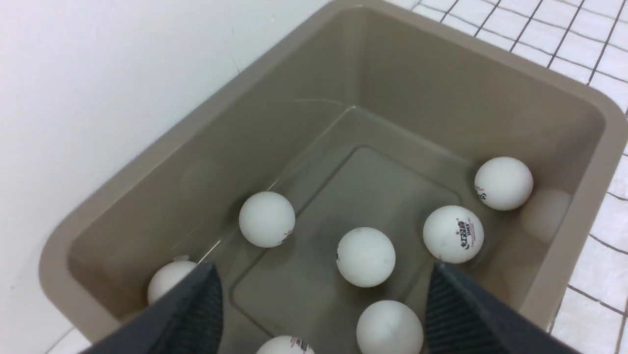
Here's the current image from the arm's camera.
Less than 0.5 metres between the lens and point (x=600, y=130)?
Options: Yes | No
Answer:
Yes
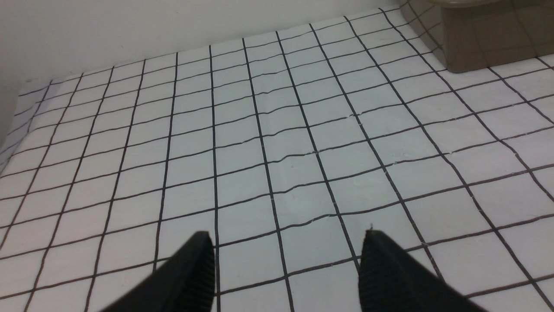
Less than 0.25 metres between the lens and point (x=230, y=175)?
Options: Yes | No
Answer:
No
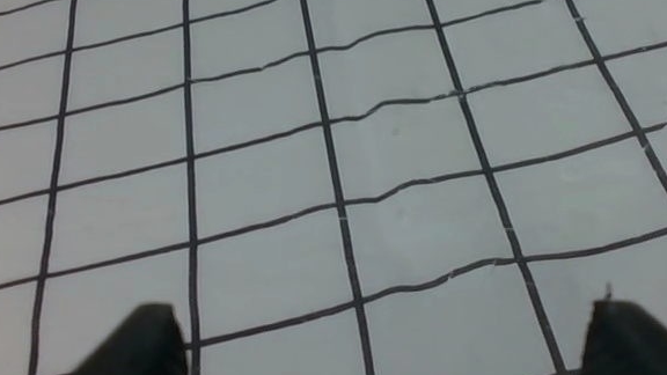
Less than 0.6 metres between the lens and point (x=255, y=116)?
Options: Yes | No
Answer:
Yes
